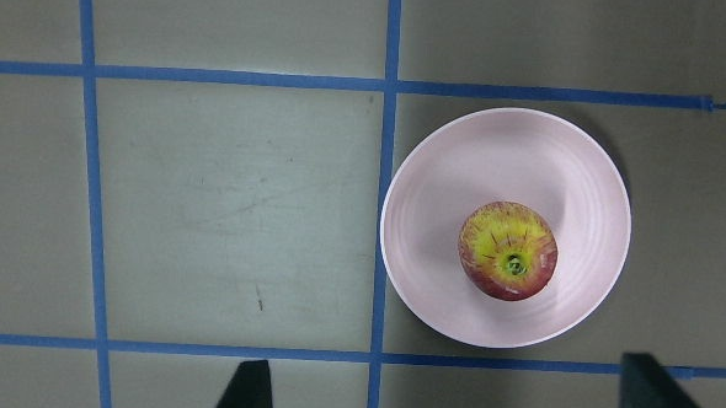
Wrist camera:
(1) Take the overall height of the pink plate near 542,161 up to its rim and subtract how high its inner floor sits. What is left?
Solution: ~0.024 m
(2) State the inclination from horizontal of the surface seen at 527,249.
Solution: ~5 deg
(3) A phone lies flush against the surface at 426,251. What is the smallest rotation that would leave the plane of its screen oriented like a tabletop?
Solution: ~8 deg
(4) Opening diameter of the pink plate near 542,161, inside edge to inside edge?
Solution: ~0.191 m
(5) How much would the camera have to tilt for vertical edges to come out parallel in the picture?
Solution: ~74 deg
